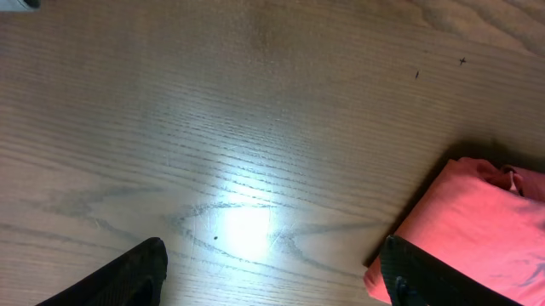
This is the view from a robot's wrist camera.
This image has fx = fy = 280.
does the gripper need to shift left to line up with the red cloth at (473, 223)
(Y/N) N.
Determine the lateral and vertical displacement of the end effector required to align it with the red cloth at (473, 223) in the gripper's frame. 18.5 cm to the right; 9.8 cm down.
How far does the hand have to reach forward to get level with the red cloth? 12.9 cm.
